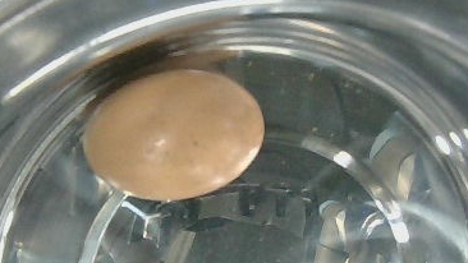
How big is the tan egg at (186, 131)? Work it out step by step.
True size ≈ 5.7 cm
Edge pixels: (87, 157), (261, 113)
Size in the image = √((261 − 87)² + (157 − 113)²) = 179 px
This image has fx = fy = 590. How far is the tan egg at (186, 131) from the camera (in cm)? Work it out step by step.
Depth = focal length × true size ÷ size in the image = 590 × 5.7 ÷ 179 = 18.8 cm
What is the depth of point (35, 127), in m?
0.190
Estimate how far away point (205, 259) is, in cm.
23.0
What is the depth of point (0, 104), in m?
0.130
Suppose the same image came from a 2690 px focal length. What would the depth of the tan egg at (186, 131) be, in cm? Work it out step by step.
Depth = focal length × true size ÷ size in the image = 2690 × 5.7 ÷ 179 = 85.7 cm
